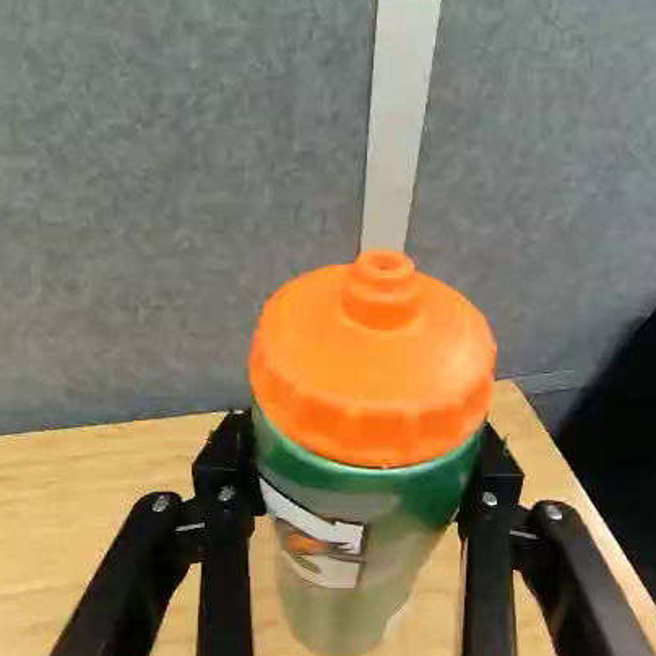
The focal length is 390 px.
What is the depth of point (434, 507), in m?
0.108
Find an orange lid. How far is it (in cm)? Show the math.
Location: (371, 356)
Edge pixels: (254, 338), (491, 377)
Size in the image = sqrt((491 - 254)**2 + (377 - 338)**2) = 240 px
Physical size ~ 6.0 cm
Depth = focal length * physical size / size in the image = 390 * 6.0 / 240 = 9.8 cm
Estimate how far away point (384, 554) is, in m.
0.116
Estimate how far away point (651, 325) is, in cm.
46.8
